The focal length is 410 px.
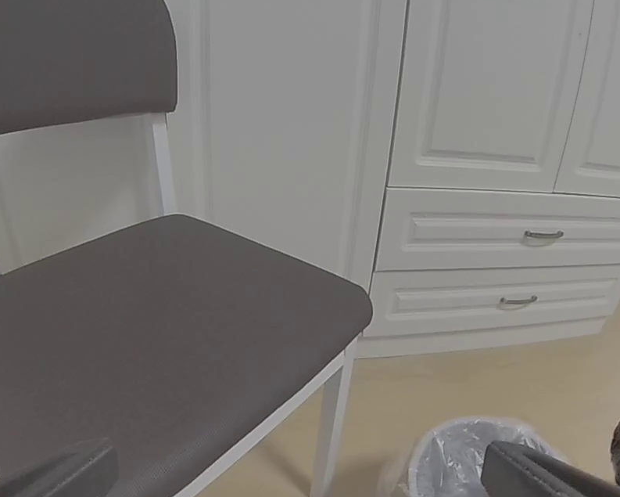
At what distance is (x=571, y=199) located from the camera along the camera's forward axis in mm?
831

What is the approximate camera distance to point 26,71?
385 millimetres

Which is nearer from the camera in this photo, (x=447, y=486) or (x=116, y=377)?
(x=116, y=377)

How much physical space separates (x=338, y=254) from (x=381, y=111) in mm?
293

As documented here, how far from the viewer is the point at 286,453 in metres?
0.726

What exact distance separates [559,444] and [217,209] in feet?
2.879

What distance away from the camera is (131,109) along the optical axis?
513 millimetres

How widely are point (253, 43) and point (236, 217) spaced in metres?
0.311

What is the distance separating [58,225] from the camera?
2.284 ft

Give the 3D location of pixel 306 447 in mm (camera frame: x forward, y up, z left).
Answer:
(746, -389, 6)

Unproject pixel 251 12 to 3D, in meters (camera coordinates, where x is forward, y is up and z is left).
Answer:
(0.586, 0.375, 0.091)

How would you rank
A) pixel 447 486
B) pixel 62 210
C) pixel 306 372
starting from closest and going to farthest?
1. pixel 306 372
2. pixel 447 486
3. pixel 62 210

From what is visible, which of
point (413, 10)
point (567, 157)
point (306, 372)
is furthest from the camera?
point (567, 157)

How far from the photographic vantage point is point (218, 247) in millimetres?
522

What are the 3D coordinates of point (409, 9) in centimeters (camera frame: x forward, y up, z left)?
(61.5, 40.1, -16.9)

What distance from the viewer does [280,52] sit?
2.045ft

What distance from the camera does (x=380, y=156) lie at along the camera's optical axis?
733 millimetres

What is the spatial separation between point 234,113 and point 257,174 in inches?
4.54

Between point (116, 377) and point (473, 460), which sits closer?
point (116, 377)

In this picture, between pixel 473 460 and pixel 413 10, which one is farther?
pixel 413 10

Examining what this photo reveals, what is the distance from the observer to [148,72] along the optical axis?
515mm

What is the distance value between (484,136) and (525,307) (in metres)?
0.486

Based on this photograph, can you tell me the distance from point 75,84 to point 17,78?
0.242ft
